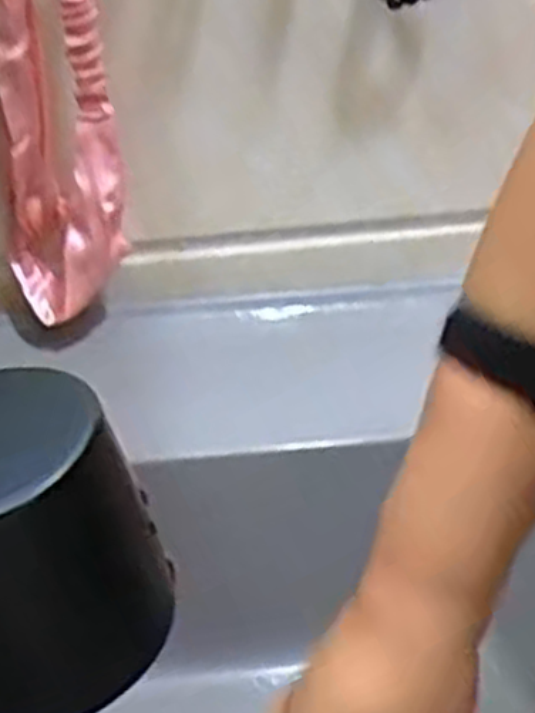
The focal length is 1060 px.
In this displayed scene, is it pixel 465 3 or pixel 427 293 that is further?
pixel 427 293

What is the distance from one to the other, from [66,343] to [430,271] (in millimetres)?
237

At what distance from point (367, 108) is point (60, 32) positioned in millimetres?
184

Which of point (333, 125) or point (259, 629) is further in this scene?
point (333, 125)

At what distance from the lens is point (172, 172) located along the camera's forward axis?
0.627 meters

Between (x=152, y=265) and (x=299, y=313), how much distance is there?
96 mm

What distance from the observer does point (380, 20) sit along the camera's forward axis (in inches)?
23.48

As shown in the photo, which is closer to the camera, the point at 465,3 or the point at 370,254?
the point at 465,3

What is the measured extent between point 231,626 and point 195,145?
10.83 inches

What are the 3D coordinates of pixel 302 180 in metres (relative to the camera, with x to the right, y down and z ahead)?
(0.021, -0.107, 0.650)

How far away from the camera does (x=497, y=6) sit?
607 millimetres

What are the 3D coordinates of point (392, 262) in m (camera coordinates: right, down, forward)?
(0.079, -0.060, 0.687)

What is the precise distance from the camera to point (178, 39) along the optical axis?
584mm

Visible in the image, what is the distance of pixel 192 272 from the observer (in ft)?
2.191

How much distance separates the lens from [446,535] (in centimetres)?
38.0

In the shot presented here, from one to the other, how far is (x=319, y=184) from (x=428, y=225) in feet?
0.262

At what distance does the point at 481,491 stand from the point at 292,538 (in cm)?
18.8

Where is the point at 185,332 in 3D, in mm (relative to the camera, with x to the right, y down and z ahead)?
(-50, -15, 644)

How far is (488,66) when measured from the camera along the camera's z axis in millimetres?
628

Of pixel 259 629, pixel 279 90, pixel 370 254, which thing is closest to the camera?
pixel 259 629

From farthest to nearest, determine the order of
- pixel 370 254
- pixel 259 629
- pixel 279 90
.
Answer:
pixel 370 254
pixel 279 90
pixel 259 629

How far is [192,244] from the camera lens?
0.659 meters

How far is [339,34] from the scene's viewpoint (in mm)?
600
